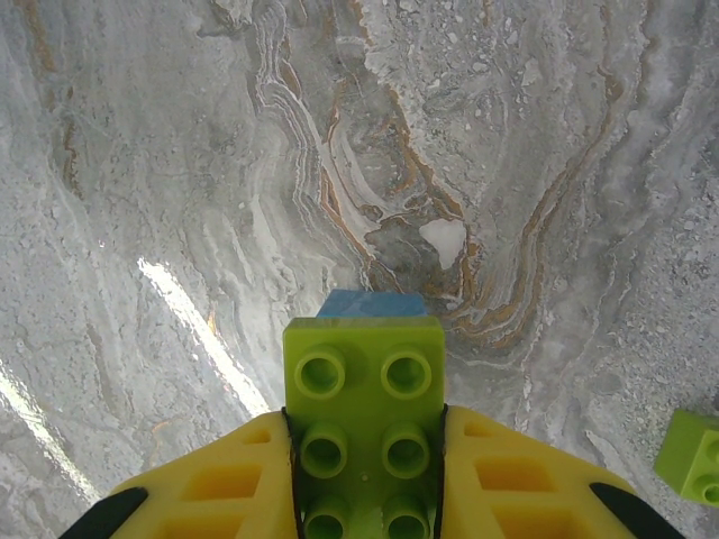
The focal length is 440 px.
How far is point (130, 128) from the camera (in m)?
0.190
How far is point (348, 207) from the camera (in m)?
0.190
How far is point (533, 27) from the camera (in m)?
0.176
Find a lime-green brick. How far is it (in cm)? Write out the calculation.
Position in the image: (688, 460)
Edge pixels: (686, 411), (686, 498)
Span in pixels = 498 - 411 = 87 px
Actual span ≈ 3.5 cm
Depth = focal length × actual span / span in pixels = 440 × 3.5 / 87 = 17.7 cm
